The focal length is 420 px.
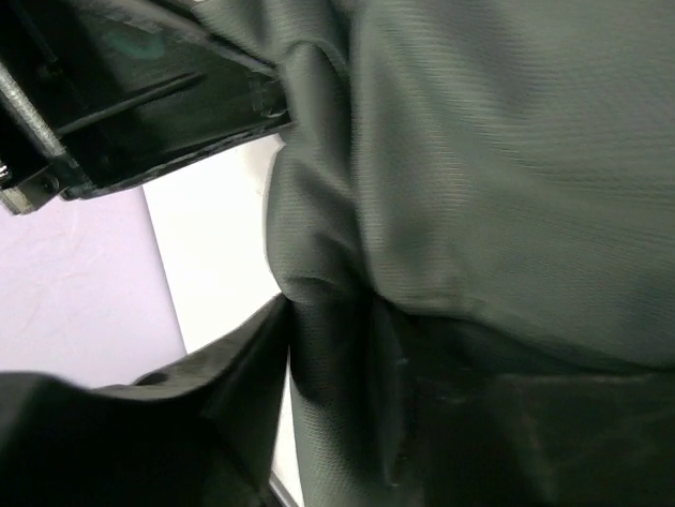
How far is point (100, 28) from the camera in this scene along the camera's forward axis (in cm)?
12.4

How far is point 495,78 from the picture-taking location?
8.6 centimetres

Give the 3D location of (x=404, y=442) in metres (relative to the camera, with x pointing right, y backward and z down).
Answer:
(0.014, -0.086, 0.039)

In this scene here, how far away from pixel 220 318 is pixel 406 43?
325mm

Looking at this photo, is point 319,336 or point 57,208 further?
point 57,208

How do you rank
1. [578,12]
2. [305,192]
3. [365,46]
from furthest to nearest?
[305,192] → [365,46] → [578,12]

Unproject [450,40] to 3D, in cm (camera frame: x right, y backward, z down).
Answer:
(2.4, -8.9, -4.6)

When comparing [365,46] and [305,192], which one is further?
[305,192]

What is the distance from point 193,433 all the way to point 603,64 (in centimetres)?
9.2

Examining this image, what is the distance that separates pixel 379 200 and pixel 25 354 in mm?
610

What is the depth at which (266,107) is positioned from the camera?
132 millimetres

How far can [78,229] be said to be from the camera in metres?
0.562

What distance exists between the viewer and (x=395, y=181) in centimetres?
11.1

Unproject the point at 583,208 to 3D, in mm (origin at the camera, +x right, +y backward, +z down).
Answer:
(48, -81, -9)

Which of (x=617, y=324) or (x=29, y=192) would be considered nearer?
(x=617, y=324)

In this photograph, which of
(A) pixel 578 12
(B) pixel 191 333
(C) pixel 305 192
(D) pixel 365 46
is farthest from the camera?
(B) pixel 191 333

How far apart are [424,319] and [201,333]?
1.331 feet

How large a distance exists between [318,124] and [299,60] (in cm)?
1.8

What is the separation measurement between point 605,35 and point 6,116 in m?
0.156

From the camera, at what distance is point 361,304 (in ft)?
0.454

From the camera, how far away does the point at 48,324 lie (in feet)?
1.812

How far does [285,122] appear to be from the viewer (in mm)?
132

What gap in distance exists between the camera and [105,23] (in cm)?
12.3
